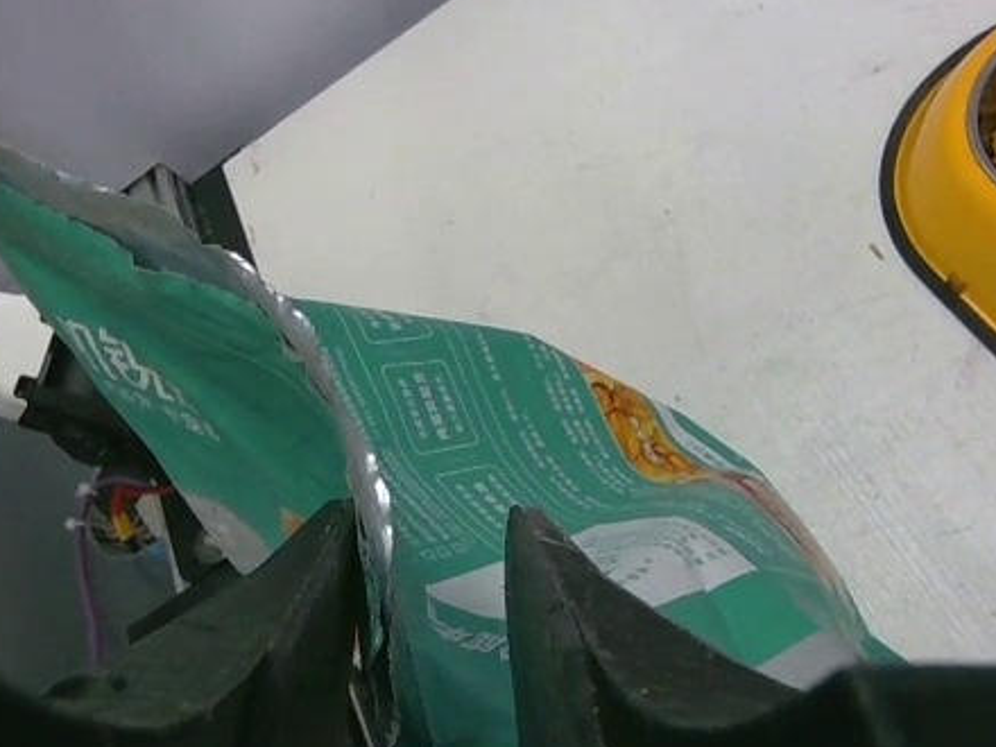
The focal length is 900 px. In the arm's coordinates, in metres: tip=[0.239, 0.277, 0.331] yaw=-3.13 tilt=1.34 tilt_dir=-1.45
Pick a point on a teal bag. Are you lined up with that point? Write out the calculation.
Teal bag: pixel (277, 406)
Spot straight below the gripper: (432, 525)
Error right in the image ≈ -0.029 m
Error up in the image ≈ 0.025 m
Image right, in the arm's axes = (cos(yaw), sin(yaw)) = (cos(-3.13), sin(-3.13)) = (-1.000, -0.012)
Image up, in the arm's axes = (-sin(yaw), cos(yaw)) = (0.012, -1.000)
Move = error right × image right + error up × image up = -0.029 × (-1.000, -0.012) + 0.025 × (0.012, -1.000) = (0.029, -0.025) m
Target = tip + move = (0.239, 0.277) + (0.029, -0.025) = (0.268, 0.252) m
Length of the move = √(0.029² + (-0.025)²) = 0.038 m
Lined up (within 0.02 m)? 0.038 ≥ 0.02, so no
